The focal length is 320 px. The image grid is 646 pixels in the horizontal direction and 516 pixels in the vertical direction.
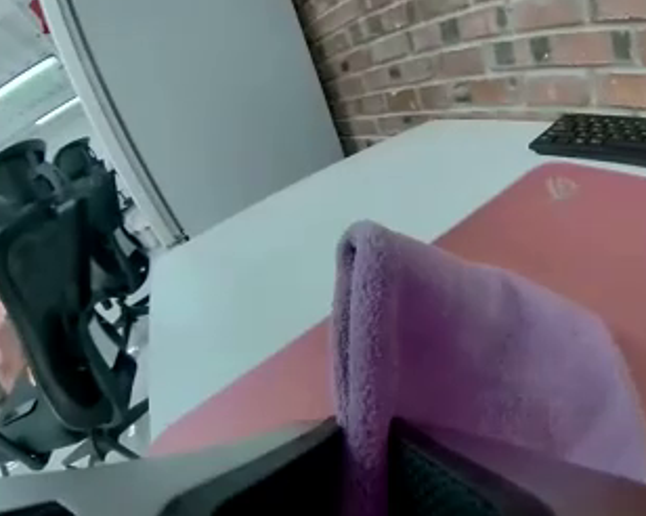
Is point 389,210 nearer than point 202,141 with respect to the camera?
Yes

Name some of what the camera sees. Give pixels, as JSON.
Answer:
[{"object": "cloth", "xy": [483, 347]}]

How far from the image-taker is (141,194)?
2.181 feet

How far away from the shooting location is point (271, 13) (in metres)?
0.67

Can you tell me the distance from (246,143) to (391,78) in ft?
1.24

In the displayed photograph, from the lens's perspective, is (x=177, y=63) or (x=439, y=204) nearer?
(x=439, y=204)

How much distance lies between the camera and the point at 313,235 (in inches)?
13.39

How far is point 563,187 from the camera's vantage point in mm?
235

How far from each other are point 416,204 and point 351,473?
27.0 centimetres

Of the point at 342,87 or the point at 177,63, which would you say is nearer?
the point at 177,63

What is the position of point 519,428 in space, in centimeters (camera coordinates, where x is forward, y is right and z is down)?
(11.0, 8.3, 7.5)

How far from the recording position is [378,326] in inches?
4.02

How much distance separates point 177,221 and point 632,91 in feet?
2.90

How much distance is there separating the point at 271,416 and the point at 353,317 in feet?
0.32

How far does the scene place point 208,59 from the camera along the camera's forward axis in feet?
2.12

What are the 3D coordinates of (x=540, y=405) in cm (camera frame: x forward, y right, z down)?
(11.2, 9.4, 6.6)

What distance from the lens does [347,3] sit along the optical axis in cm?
62.4

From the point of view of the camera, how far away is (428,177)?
36.2 cm
